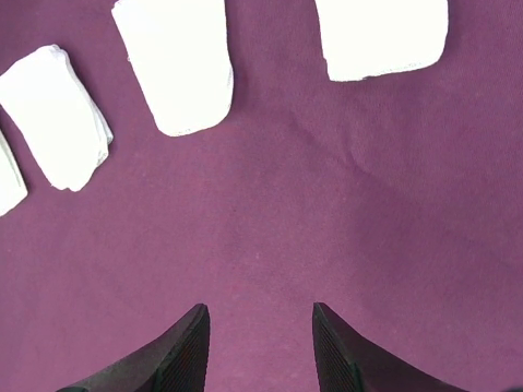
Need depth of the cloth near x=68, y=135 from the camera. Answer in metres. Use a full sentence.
From the viewpoint of this photo, the cloth near x=68, y=135 is 0.24 metres away.
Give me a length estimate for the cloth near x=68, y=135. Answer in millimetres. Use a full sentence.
Physically, the cloth near x=68, y=135 is about 72 millimetres in length.
